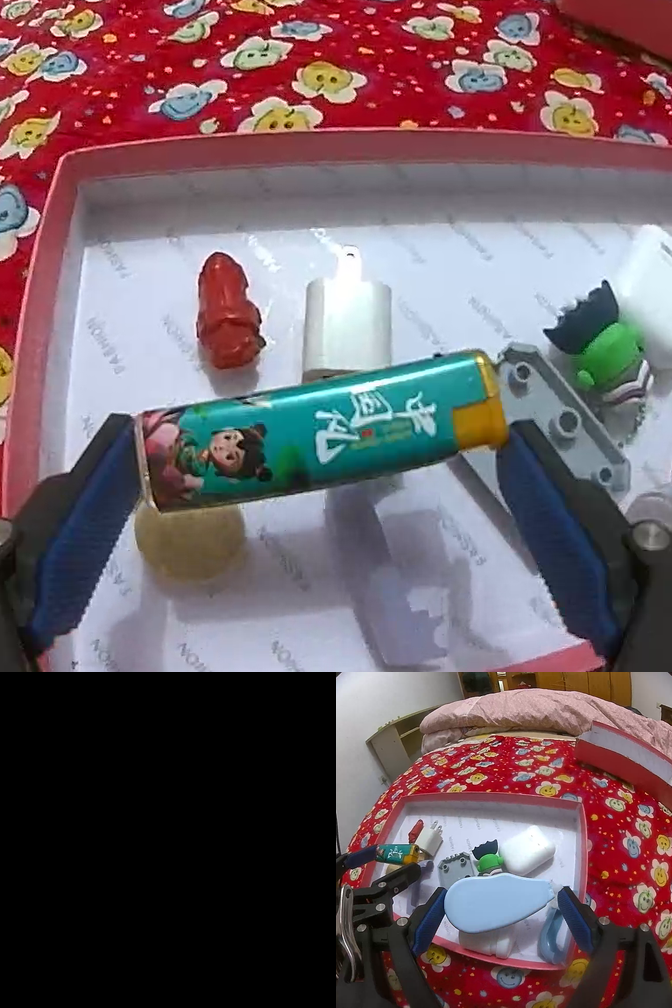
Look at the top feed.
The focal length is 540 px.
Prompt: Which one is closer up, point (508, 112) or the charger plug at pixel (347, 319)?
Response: The charger plug at pixel (347, 319).

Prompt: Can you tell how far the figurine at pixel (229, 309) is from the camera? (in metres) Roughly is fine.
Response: 0.16 metres.

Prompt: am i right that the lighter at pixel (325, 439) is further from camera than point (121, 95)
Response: No.

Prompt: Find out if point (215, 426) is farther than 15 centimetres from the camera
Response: No.

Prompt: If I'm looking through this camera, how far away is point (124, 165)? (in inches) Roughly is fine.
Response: 7 inches.

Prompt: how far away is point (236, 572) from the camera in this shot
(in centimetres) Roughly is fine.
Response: 14 centimetres.

